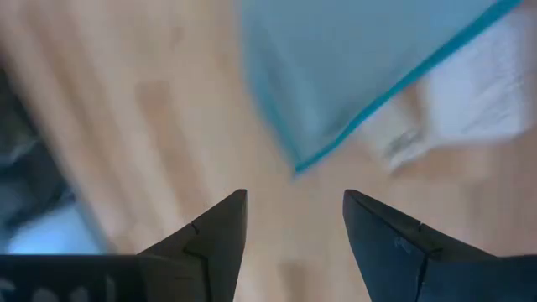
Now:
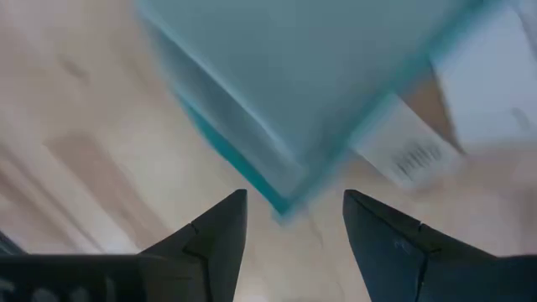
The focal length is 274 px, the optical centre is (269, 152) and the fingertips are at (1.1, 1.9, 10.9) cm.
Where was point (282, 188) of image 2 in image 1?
[303, 153]
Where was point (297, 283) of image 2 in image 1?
[298, 243]
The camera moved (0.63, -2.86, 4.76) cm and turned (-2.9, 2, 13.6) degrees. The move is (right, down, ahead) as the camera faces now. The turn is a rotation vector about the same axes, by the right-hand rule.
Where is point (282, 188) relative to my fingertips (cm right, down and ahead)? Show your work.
Match in image 1: (303, 153)
Lens distortion: small
Corrected for the turn = (303, 153) rotated by (2.9, -2, -13.6) degrees = (291, 132)
Parallax in y = 132 - 188 = -56 px
Pixels from centre = 132 - 152 = -20 px
Depth = (focal length · move down - pixels from centre · move ahead) / parallax = (274 · (-2.86) - (-20) · 4.76) / (-56) = (-783.64 - (-95.2)) / (-56) = -688.44 / (-56) = 12.3 cm
Right of the camera = (x - centre x) · depth / focal length = (282 - 269) · 12.3 / 274 = 0.6 cm
Down from the camera = (y - centre y) · depth / focal length = (188 - 152) · 12.3 / 274 = 1.6 cm
From the fingertips = (right, down, depth) - fingertips = (0.6, 1.6, 12.3) - (1.1, 1.9, 10.9) = (-0.5, -0.3, 1.4) cm
Would the fingertips close on that exact spot? maybe
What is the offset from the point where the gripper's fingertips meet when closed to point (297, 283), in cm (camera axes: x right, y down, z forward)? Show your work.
Match in image 1: (298, 243)
Lens distortion: small
Corrected for the turn = (298, 243) rotated by (2.9, -2, -13.6) degrees = (307, 220)
Parallax in y = 220 - 283 = -63 px
Pixels from centre = 220 - 152 = 68 px
Depth = (focal length · move down - pixels from centre · move ahead) / parallax = (274 · (-2.86) - 68 · 4.76) / (-63) = (-783.64 - 323.68) / (-63) = -1107.32 / (-63) = 17.6 cm
Right of the camera = (x - centre x) · depth / focal length = (297 - 269) · 17.6 / 274 = 1.8 cm
Down from the camera = (y - centre y) · depth / focal length = (283 - 152) · 17.6 / 274 = 8.4 cm
From the fingertips = (right, down, depth) - fingertips = (1.8, 8.4, 17.6) - (1.1, 1.9, 10.9) = (0.7, 6.5, 6.7) cm
Would the fingertips close on that exact spot? no
